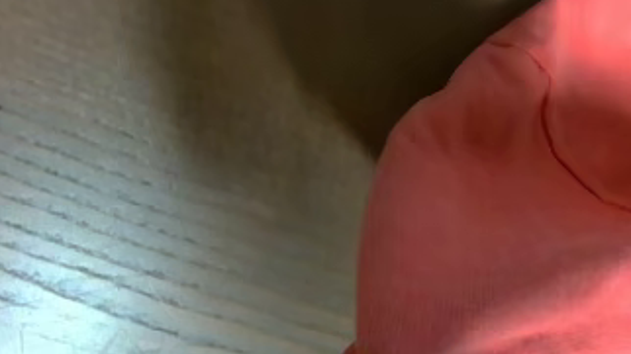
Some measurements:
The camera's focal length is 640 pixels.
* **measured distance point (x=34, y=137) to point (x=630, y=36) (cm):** 21.0
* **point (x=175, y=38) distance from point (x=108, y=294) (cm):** 8.4
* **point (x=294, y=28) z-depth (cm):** 20.9
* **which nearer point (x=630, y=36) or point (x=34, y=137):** point (x=34, y=137)
